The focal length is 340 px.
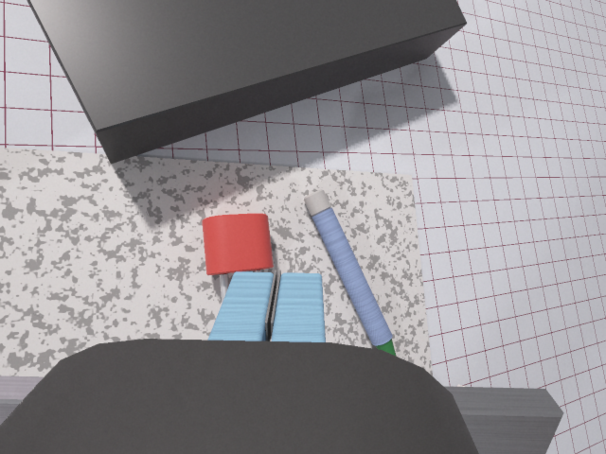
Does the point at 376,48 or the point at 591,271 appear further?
the point at 591,271

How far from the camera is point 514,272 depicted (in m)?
0.285

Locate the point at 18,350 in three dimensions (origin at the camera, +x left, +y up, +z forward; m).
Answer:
(0.132, -0.057, 0.158)

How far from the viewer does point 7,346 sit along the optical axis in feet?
0.515

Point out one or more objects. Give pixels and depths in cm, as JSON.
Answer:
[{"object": "marker", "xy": [349, 270], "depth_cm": 21.2}, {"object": "charger", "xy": [236, 245], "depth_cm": 17.8}]

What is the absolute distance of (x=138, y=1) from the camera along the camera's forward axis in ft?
0.525

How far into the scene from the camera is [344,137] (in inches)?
9.60

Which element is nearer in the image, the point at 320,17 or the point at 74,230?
the point at 74,230

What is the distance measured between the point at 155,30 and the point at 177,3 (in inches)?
0.77

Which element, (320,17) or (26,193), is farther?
(320,17)

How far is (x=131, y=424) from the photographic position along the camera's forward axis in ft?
0.125

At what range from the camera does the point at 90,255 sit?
175mm

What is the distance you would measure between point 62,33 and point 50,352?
144 mm

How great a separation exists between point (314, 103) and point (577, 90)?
1.016 ft

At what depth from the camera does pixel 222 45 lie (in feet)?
0.564

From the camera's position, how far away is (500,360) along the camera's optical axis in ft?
0.870

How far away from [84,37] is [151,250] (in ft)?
0.337

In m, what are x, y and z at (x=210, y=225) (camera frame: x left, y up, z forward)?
(0.048, 0.001, 0.178)
